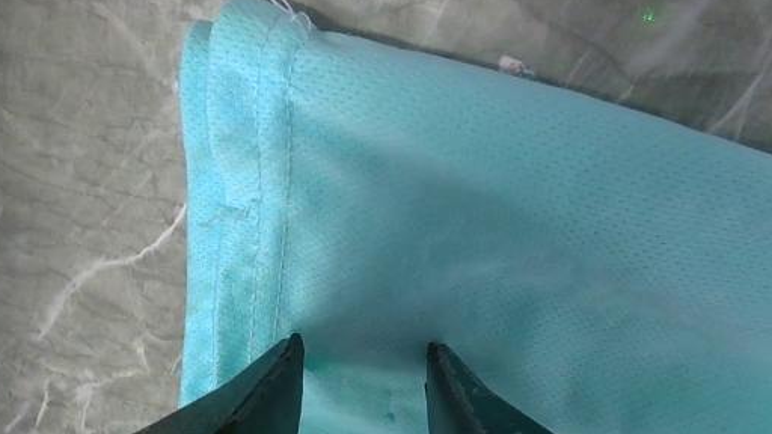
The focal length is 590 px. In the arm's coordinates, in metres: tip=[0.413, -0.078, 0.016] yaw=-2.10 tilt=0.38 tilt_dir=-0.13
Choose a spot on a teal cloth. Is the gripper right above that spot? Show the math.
Teal cloth: pixel (652, 281)
Spot straight below the gripper: (368, 339)
Gap right in the picture ≈ 0.065 m
Gap up in the picture ≈ 0.025 m
Picture right, in the arm's axes = (cos(yaw), sin(yaw)) = (cos(-2.10), sin(-2.10)) = (-0.505, -0.863)
Picture up, in the arm's axes = (-sin(yaw), cos(yaw)) = (0.863, -0.505)
Move = gap right × picture right + gap up × picture up = 0.065 × (-0.505, -0.863) + 0.025 × (0.863, -0.505) = (-0.011, -0.069) m
Goal = tip + move = (0.413, -0.078) + (-0.011, -0.069) = (0.402, -0.147) m
Length of the move = √((-0.011)² + (-0.069)²) = 0.070 m
Lined up (within 0.02 m)? 0.070 ≥ 0.02, so no
